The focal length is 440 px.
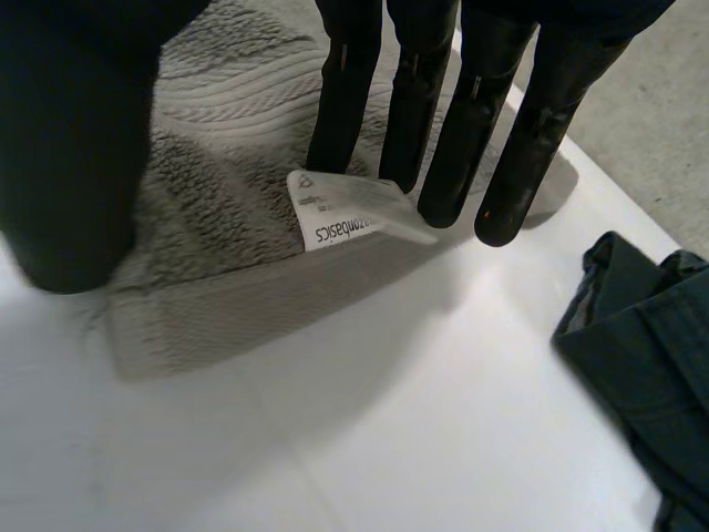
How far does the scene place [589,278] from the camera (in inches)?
9.29

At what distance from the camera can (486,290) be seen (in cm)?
18.3

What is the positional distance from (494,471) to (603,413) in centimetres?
7.6

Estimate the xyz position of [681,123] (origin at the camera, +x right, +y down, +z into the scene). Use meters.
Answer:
(0.354, -0.148, 0.461)

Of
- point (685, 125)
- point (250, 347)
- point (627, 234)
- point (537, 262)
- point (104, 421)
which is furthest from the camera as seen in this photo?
point (685, 125)

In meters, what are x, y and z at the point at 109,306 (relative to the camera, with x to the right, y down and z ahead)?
(-0.053, 0.010, 0.095)

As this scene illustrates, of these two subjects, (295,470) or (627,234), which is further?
(627,234)

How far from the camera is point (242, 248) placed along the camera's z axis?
0.408 ft

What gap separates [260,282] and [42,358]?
0.053 meters

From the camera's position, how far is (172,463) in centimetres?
8.3

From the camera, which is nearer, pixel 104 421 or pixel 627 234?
pixel 104 421

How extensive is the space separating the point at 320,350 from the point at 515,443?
0.071m

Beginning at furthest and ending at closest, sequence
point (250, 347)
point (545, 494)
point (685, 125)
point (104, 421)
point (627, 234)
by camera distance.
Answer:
point (685, 125) → point (627, 234) → point (545, 494) → point (250, 347) → point (104, 421)

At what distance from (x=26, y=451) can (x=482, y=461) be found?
4.29 inches

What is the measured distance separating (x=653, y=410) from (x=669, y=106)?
44.9cm

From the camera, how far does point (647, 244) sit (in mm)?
399

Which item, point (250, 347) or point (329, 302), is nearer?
point (250, 347)

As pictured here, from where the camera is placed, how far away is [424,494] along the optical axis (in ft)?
0.354

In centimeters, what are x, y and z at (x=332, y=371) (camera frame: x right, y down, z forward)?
(-0.5, 2.9, 11.6)

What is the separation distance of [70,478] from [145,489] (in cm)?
1.2

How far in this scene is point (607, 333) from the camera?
0.158 meters

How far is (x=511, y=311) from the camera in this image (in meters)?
0.184

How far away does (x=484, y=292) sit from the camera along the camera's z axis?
0.182 meters
